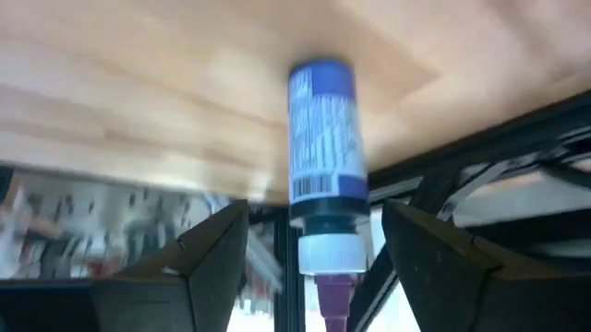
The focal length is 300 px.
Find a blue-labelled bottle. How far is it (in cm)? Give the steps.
Pixel: (322, 130)
Edges: (326, 60), (330, 273)
Size in the image = sqrt((330 - 326)**2 + (273 - 60)**2) = 213 px
Physical size ~ 9.5 cm
Depth = focal length * physical size / size in the image = 300 * 9.5 / 213 = 13.4 cm
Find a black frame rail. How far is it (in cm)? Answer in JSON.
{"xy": [480, 157], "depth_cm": 21.7}
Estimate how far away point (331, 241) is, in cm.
12.4
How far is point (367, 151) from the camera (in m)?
0.247
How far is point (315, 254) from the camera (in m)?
0.124
